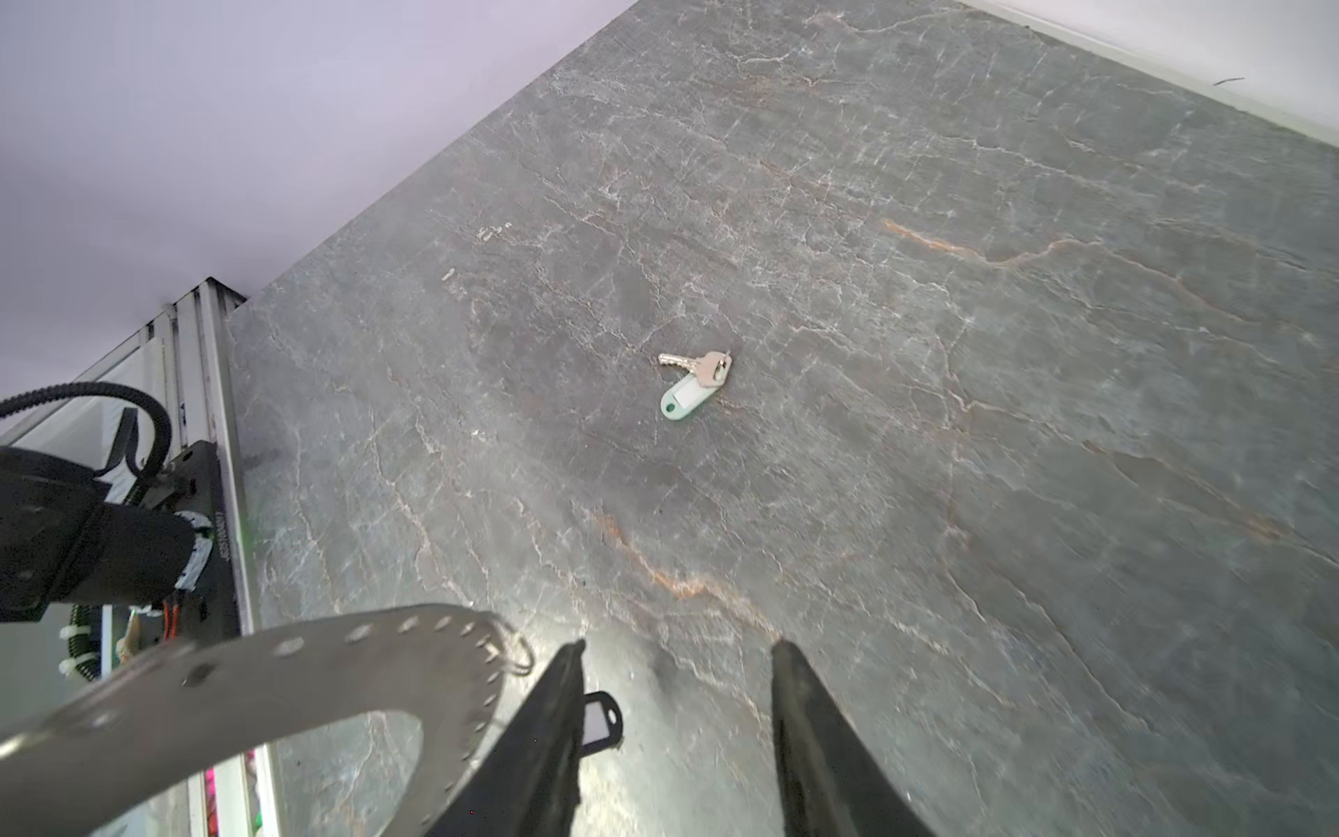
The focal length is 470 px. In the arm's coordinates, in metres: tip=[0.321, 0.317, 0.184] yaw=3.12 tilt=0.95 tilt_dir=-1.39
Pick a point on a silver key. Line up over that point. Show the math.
Silver key: at (708, 367)
Where the gripper would land: (758, 655)
Offset right in the image ≈ -0.019 m
Offset up in the image ≈ 0.161 m
Image right, in the arm's axes = (cos(yaw), sin(yaw)) = (cos(3.12), sin(3.12)) = (-1.000, 0.022)
Image up, in the arm's axes = (-sin(yaw), cos(yaw)) = (-0.022, -1.000)
Move = offset right × image right + offset up × image up = -0.019 × (-1.000, 0.022) + 0.161 × (-0.022, -1.000) = (0.015, -0.161) m
Goal = tip + move = (0.321, 0.317) + (0.015, -0.161) = (0.336, 0.156) m
Length of the move = √(0.015² + (-0.161)²) = 0.162 m
Already lined up (within 0.02 m)? 0.162 ≥ 0.02, so no
